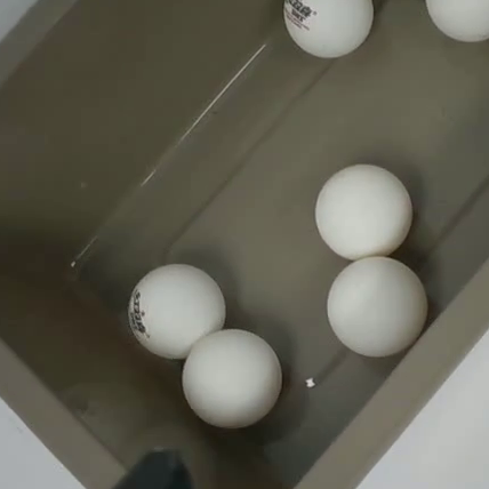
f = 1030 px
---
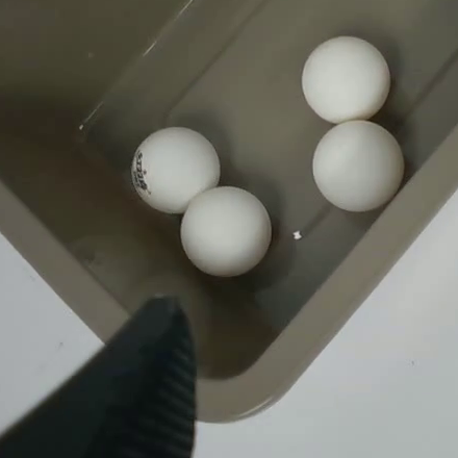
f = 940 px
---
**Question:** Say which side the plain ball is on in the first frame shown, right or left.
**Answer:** Right

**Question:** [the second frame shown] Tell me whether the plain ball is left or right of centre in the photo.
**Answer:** Right

